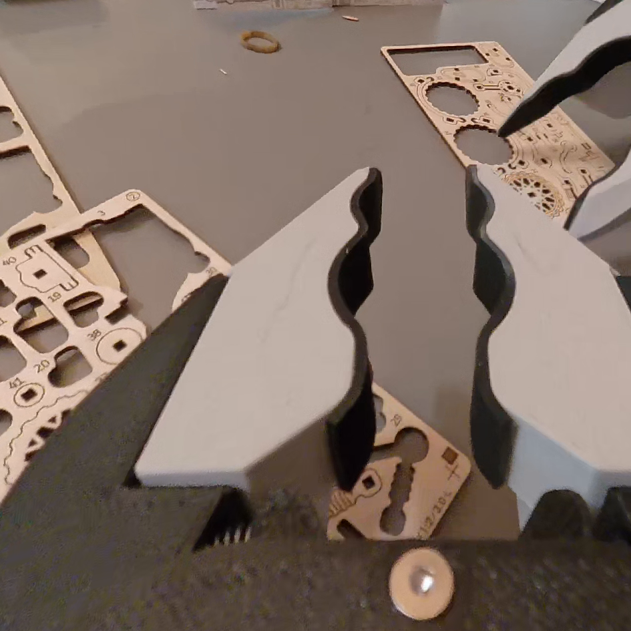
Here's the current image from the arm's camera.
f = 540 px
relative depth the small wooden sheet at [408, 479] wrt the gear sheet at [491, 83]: -12 centimeters
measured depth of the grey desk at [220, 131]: 26 centimeters
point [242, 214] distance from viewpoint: 23 centimeters
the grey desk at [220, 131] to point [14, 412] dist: 14 centimeters
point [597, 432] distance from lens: 7 centimeters
